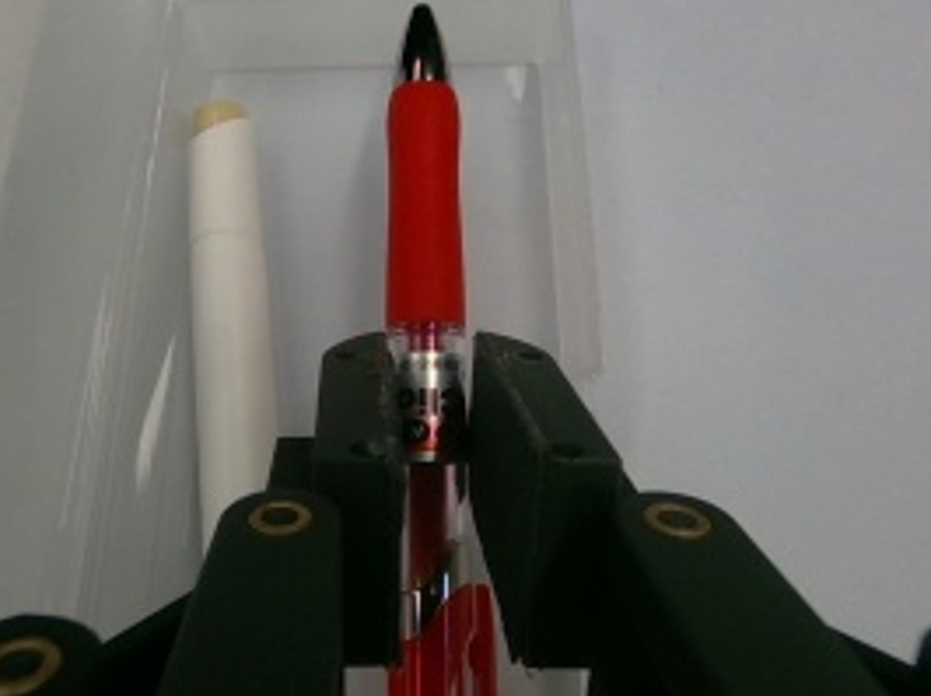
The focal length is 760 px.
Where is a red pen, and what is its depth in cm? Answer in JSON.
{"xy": [425, 190], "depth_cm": 9.9}
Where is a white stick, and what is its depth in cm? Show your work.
Pixel: (229, 309)
Opposite edges: (195, 325), (272, 322)
Span in the image = sqrt((272 - 195)**2 + (325 - 322)**2) = 77 px
Real span ~ 1.3 cm
Distance = focal length * real span / span in the image = 760 * 1.3 / 77 = 12.8 cm
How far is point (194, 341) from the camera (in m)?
0.13
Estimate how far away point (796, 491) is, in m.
0.12
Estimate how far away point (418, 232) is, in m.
0.10
